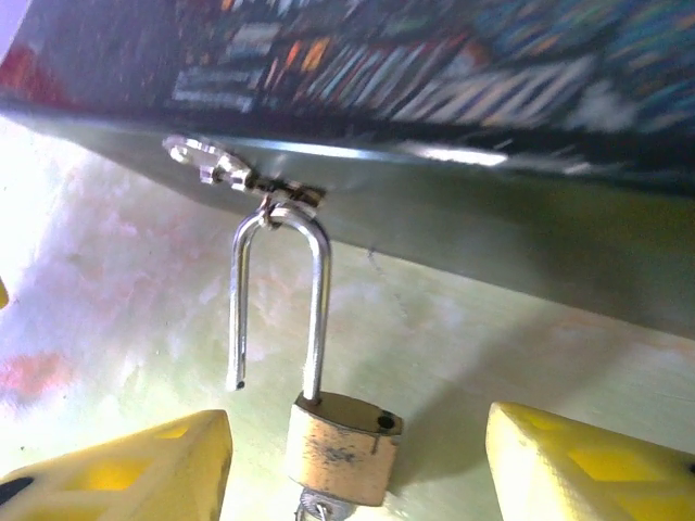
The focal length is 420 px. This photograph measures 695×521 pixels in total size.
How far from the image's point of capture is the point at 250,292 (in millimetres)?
174

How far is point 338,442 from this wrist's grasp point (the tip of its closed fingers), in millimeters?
22

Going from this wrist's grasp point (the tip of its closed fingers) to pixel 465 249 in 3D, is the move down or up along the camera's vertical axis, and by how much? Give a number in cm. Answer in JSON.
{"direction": "up", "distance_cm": 3.9}

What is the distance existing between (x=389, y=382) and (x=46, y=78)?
0.440 ft

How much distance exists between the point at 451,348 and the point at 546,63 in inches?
3.76

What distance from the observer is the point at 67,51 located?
11.6 cm

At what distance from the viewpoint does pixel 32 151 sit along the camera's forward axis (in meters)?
0.343

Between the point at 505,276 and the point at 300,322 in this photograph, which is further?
the point at 300,322

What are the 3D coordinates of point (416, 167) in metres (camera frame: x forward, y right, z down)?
(0.051, 0.008, -0.011)

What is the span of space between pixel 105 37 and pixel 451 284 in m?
0.116

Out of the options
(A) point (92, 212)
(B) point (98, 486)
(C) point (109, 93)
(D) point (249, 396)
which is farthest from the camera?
(A) point (92, 212)

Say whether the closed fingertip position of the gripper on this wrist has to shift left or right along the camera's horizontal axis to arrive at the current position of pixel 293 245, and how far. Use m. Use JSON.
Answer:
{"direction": "left", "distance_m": 0.024}

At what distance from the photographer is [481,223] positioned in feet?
0.217

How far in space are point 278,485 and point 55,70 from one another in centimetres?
14.4

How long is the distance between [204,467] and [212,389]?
95mm

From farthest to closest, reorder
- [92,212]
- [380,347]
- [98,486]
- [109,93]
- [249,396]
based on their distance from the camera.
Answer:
1. [92,212]
2. [249,396]
3. [380,347]
4. [109,93]
5. [98,486]

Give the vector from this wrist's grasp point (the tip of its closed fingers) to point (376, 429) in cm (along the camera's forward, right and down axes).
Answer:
(1.7, 0.5, 0.7)

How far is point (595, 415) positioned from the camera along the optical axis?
0.103 meters

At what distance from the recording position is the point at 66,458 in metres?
0.071

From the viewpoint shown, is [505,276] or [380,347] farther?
[380,347]

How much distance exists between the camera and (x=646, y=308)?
0.085 metres

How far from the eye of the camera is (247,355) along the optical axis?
0.543 ft

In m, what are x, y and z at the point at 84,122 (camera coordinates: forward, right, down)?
(0.100, -0.064, -0.033)

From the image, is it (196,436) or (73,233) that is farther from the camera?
(73,233)

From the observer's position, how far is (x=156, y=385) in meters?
0.188

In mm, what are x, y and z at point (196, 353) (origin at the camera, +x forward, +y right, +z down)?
(180, -66, 39)
